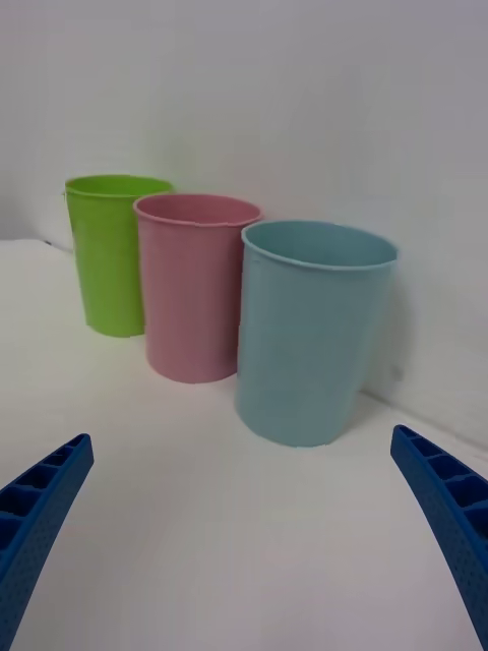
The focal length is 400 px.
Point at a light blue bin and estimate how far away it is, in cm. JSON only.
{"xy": [310, 312], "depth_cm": 37.5}
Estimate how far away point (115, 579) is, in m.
0.314
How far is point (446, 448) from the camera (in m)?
0.472
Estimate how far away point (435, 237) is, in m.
0.436
